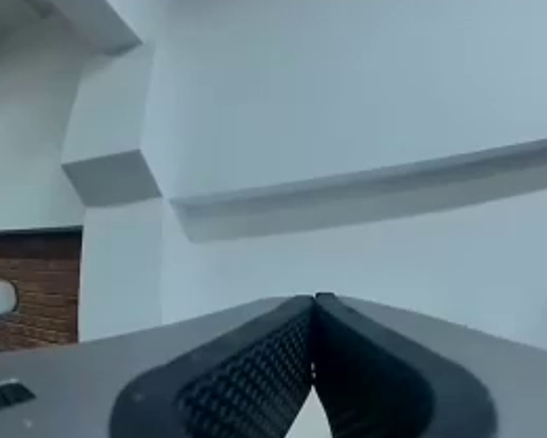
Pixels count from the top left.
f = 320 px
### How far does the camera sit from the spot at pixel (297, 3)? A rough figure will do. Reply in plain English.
The camera is separated from the spot at pixel (297, 3) by 47 inches.

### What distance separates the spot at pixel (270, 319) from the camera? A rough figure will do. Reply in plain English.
Seen from the camera, the spot at pixel (270, 319) lies at a depth of 4 inches.

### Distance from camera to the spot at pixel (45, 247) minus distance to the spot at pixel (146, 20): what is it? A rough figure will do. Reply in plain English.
The camera's distance to the spot at pixel (45, 247) is greater than its distance to the spot at pixel (146, 20) by 15 inches.

